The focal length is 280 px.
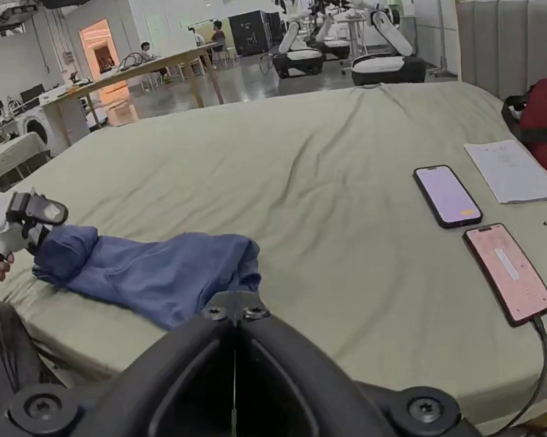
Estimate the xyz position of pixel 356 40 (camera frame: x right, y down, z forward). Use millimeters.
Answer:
(1425, -2757, 3713)

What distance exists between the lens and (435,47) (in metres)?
2.647

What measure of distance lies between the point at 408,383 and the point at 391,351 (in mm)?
41

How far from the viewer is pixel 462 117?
63.8 cm

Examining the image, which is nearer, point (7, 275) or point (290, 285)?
point (290, 285)

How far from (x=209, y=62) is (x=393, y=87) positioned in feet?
6.377

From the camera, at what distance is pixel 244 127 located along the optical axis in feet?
2.822

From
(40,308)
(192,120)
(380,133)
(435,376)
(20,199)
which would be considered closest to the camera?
(435,376)

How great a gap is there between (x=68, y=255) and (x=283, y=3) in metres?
3.894

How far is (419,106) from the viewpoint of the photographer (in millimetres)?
758

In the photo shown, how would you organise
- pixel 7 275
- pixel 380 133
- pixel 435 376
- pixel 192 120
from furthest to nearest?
pixel 192 120
pixel 380 133
pixel 7 275
pixel 435 376

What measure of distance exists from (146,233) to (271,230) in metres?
0.233

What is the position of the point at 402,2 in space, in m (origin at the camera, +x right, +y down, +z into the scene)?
(1.631, -2.427, 2.376)

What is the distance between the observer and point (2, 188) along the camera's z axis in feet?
4.667

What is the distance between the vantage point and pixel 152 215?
0.529m

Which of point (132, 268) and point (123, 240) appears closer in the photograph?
point (132, 268)

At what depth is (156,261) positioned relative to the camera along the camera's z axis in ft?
1.186

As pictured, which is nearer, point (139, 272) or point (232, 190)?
point (139, 272)

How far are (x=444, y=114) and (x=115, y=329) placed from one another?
91.2cm

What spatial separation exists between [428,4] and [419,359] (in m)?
3.861

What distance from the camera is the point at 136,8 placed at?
5.129 metres

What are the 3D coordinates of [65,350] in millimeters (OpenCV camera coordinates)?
(-287, 206, 299)

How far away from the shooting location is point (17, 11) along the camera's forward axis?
11.226 ft
